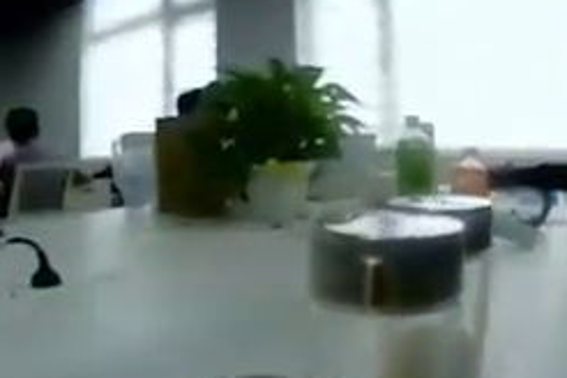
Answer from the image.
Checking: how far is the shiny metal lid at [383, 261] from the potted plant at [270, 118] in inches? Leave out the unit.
36.4
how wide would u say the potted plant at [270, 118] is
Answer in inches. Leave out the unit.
11.7
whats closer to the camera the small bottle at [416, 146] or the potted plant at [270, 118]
small bottle
